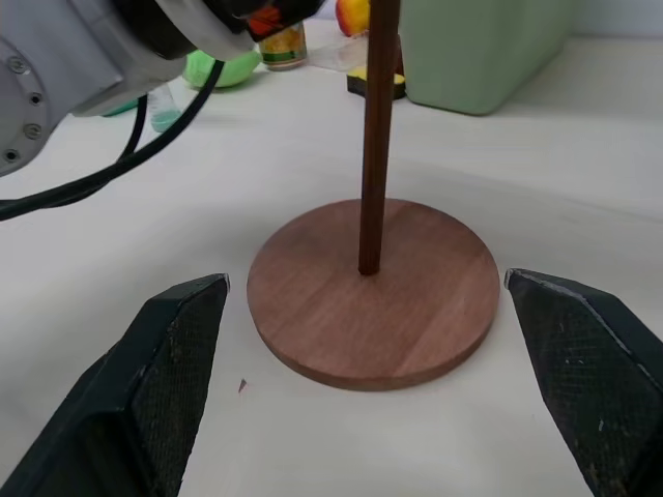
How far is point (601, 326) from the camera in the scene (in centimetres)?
6.9

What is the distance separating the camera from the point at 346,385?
191 millimetres

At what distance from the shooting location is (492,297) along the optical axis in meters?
0.215

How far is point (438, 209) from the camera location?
0.890ft

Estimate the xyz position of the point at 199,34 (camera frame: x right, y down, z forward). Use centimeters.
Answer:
(-4.4, -7.5, 14.2)

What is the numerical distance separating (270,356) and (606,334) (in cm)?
16.7

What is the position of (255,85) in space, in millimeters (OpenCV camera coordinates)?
(-92, -211, 528)

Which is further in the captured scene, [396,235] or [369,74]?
[396,235]

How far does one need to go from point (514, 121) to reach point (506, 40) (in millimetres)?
72

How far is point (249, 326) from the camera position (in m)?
0.227

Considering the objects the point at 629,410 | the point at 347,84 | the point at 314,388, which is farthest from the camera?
the point at 347,84

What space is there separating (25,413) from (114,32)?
0.603 ft

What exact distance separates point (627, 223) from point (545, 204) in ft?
0.161

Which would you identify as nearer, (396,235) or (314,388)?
(314,388)

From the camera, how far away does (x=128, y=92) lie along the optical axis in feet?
0.541

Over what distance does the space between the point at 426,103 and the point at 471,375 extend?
1.030 feet

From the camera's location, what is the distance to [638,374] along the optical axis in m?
0.061

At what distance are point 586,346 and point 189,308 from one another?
0.240 feet

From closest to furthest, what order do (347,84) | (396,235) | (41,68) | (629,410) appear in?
(629,410) → (41,68) → (396,235) → (347,84)

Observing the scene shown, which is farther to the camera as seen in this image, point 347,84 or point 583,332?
point 347,84

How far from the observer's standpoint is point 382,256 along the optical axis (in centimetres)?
24.4

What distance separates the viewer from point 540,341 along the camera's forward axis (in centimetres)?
8.8

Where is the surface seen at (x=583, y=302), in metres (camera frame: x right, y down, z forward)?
(0.047, 0.010, 0.074)
